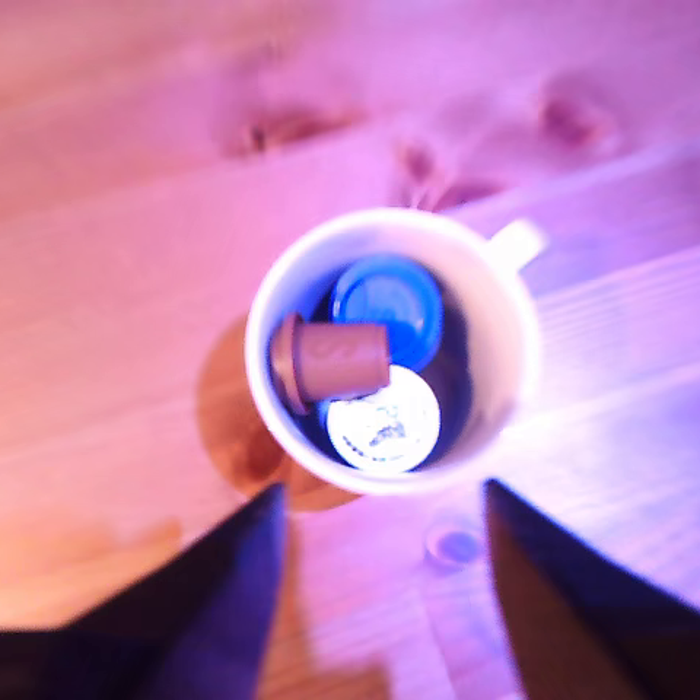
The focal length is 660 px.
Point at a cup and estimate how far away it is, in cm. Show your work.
Location: (476, 270)
Endpoints: (245, 346), (540, 357)
Span in the image = √((540 − 245)² + (357 − 346)²) = 295 px
True span ≈ 8.4 cm
Distance = focal length × true span / span in the image = 660 × 8.4 / 295 = 18.8 cm
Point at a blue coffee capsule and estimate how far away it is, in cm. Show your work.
Location: (385, 290)
Endpoints: (346, 271), (439, 338)
Span in the image = √((439 − 346)² + (338 − 271)²) = 115 px
True span ≈ 3.7 cm
Distance = focal length × true span / span in the image = 660 × 3.7 / 115 = 21.2 cm
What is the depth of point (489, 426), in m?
0.209
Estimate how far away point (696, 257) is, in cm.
28.2
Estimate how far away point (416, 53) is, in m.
0.294
